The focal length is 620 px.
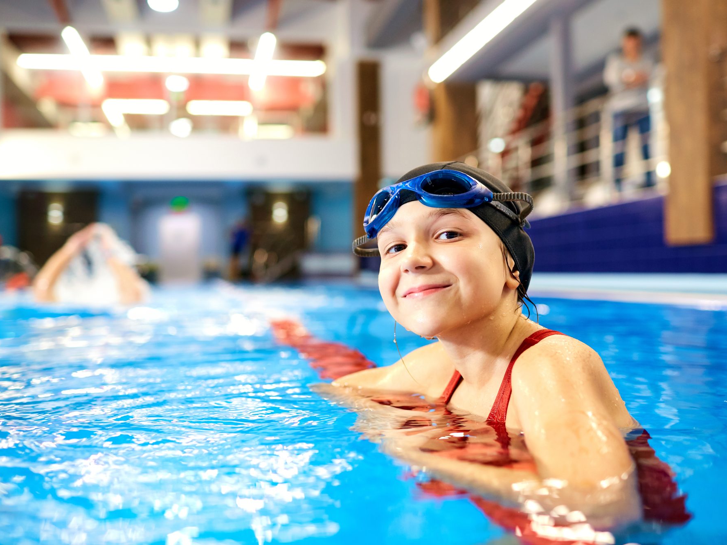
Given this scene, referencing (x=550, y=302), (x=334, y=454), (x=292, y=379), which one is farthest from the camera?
(x=550, y=302)

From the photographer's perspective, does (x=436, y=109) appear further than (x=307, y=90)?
No

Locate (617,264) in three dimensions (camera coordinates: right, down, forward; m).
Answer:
(3.08, -0.10, 7.61)

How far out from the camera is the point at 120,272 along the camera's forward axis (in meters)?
7.02

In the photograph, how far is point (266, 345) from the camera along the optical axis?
149 inches

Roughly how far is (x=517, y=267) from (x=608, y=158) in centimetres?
705

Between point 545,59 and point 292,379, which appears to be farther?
point 545,59

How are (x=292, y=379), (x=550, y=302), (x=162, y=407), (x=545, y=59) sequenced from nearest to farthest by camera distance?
(x=162, y=407)
(x=292, y=379)
(x=550, y=302)
(x=545, y=59)

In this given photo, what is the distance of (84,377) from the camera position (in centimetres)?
262

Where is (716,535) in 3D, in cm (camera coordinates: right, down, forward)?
(55, 41, 99)

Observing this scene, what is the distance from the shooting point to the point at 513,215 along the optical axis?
4.48 feet

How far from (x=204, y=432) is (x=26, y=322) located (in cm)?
452

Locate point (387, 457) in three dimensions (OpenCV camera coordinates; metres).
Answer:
(0.05, 0.40, 1.36)

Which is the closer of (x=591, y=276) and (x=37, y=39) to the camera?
(x=591, y=276)

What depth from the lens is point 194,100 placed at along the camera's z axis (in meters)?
17.4

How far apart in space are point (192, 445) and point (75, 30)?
16576 millimetres

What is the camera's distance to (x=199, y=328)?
4870 millimetres

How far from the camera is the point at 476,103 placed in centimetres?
1190

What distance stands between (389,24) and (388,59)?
2.17m

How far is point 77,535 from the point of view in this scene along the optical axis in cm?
99

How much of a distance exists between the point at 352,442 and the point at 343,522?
45 centimetres

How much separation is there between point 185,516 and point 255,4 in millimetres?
16843

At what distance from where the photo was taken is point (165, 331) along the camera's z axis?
4.66m
